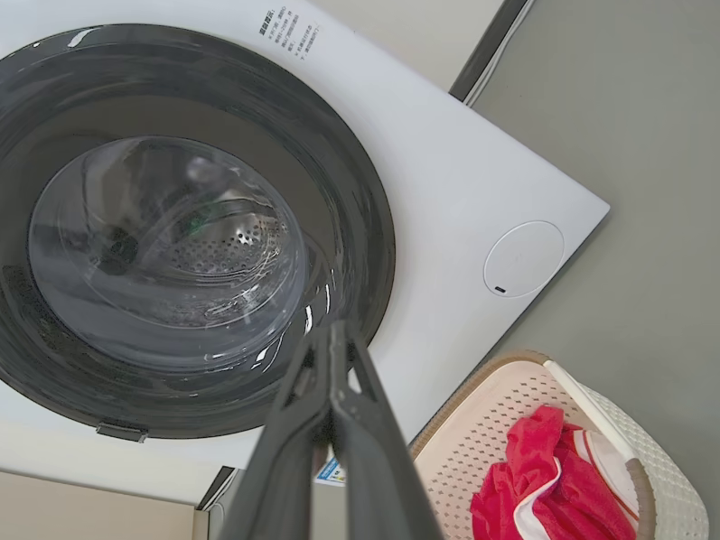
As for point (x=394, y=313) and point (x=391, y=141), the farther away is point (x=394, y=313).
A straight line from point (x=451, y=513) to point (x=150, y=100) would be 57 cm long.
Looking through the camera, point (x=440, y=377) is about 66 cm away.
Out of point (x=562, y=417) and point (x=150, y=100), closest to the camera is point (x=150, y=100).
